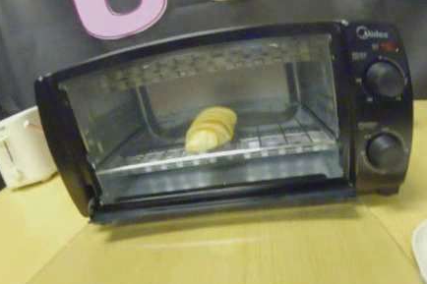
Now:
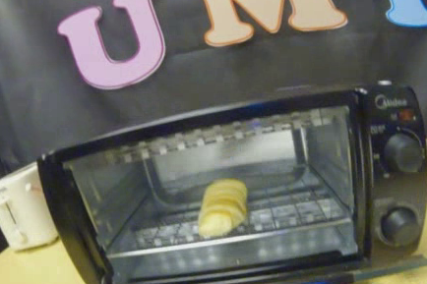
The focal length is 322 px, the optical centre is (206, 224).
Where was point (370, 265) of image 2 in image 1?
[355, 189]
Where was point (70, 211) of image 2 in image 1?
[63, 132]
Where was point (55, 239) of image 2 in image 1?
[52, 175]
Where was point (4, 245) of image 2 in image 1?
[1, 184]
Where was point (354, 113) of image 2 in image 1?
[337, 41]
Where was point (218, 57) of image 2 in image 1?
[219, 10]
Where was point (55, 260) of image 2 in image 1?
[51, 196]
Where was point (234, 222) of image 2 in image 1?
[220, 139]
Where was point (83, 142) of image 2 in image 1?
[77, 64]
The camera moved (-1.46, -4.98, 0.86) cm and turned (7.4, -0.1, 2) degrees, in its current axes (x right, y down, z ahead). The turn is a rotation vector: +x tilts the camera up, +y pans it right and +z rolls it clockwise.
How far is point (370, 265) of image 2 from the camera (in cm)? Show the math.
In image 1: (355, 189)
Lens distortion: too large to triangulate
Depth by eye ~ 29.0 cm
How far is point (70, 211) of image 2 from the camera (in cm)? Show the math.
In image 1: (63, 132)
Lens distortion: too large to triangulate
Depth by eye ~ 28.3 cm
